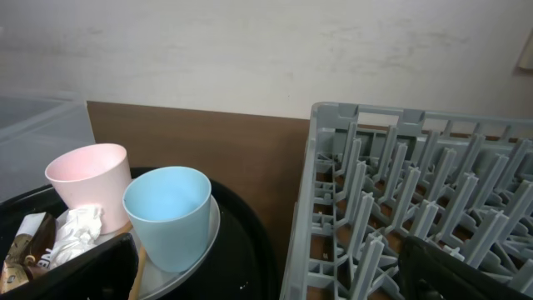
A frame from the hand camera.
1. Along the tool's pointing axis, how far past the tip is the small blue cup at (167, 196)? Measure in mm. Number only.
160
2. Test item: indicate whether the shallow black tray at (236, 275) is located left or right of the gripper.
left
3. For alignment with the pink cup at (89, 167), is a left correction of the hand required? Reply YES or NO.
YES.
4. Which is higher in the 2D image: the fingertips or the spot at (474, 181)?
The spot at (474, 181).
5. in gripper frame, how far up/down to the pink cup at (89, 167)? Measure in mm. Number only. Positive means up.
-79
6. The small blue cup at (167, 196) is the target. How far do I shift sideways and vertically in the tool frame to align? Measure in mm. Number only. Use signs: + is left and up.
(100, -88)
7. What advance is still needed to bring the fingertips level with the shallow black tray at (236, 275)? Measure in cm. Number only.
12.0
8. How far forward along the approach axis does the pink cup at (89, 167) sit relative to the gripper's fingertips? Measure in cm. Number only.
20.3
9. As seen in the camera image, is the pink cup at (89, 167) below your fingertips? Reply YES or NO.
NO.
